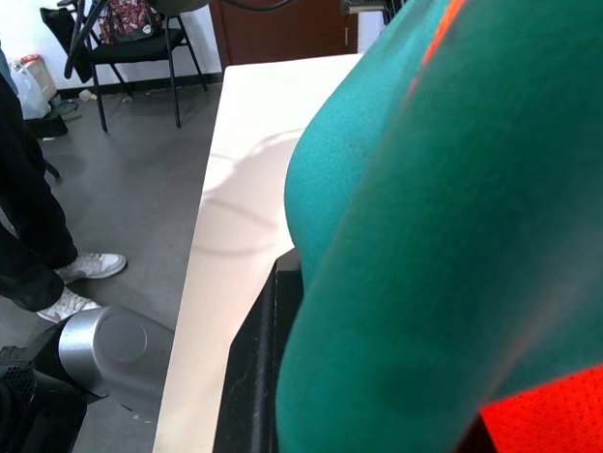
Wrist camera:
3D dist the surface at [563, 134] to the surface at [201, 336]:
271 millimeters
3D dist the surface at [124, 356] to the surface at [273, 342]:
363 millimeters
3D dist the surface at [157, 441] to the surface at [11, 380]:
124 millimeters
